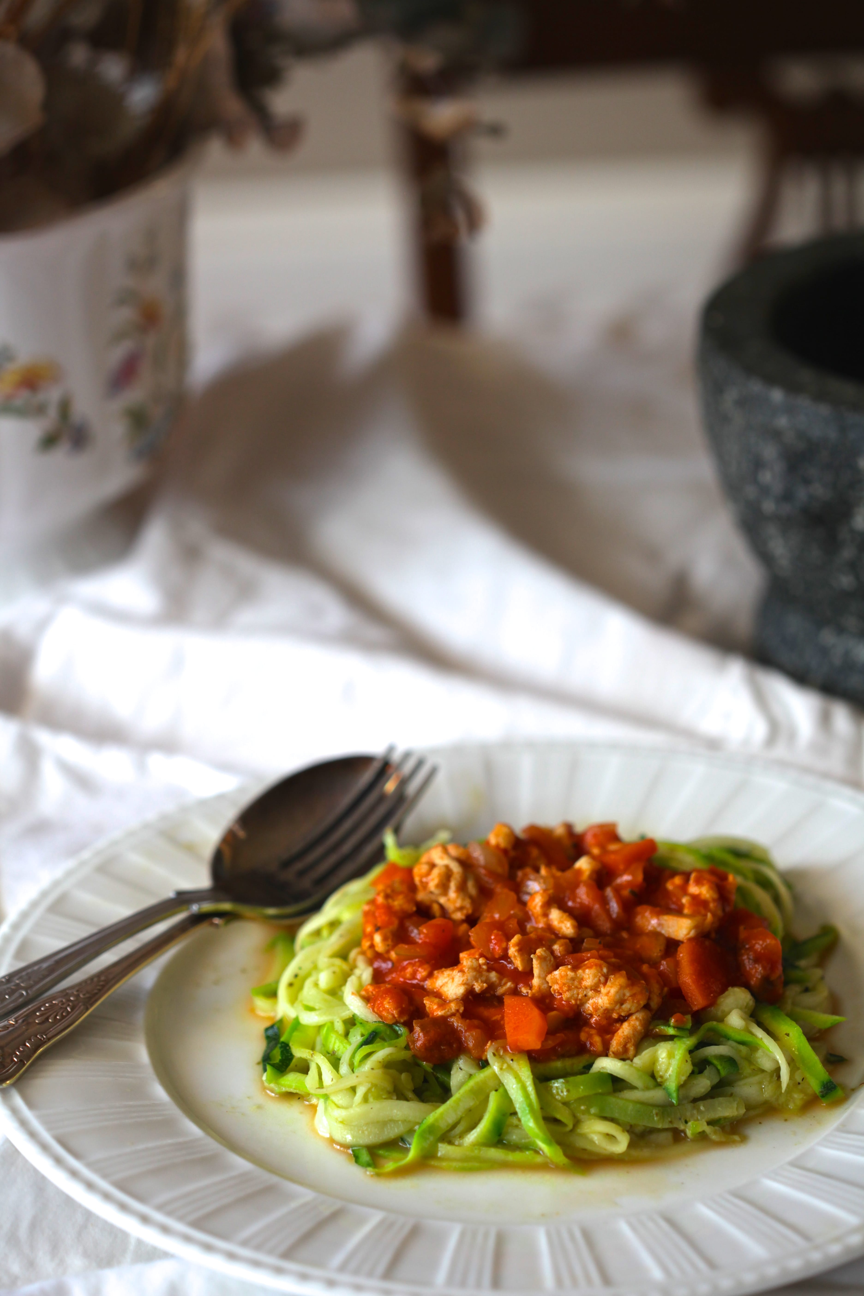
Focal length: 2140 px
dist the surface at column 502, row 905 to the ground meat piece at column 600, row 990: 4.6 cm.
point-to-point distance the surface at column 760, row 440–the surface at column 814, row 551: 4.7 cm.
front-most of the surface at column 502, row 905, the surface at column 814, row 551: The surface at column 502, row 905.
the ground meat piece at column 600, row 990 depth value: 59.8 cm.
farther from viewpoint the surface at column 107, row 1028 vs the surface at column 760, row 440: The surface at column 760, row 440.
